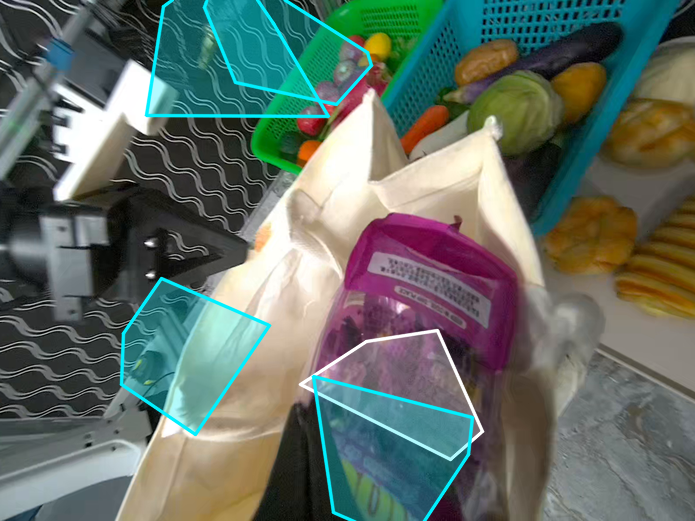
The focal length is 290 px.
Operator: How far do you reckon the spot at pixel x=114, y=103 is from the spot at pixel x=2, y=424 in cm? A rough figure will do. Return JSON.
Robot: {"estimate_cm": 69}
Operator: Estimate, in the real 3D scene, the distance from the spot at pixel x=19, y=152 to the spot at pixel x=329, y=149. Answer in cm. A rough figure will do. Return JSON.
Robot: {"estimate_cm": 46}
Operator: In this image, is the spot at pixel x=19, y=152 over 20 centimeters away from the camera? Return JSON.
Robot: {"estimate": true}
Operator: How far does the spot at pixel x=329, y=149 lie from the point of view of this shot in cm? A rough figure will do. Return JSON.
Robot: {"estimate_cm": 20}
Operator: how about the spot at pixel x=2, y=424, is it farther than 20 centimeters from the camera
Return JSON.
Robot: {"estimate": true}
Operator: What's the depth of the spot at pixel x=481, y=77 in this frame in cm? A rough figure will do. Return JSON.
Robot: {"estimate_cm": 49}
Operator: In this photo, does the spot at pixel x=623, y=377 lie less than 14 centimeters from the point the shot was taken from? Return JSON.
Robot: {"estimate": false}
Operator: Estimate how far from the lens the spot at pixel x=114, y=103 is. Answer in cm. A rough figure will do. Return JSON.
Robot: {"estimate_cm": 14}
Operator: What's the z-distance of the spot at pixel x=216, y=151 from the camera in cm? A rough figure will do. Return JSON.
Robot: {"estimate_cm": 58}
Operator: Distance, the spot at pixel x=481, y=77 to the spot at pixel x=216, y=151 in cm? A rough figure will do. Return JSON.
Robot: {"estimate_cm": 49}
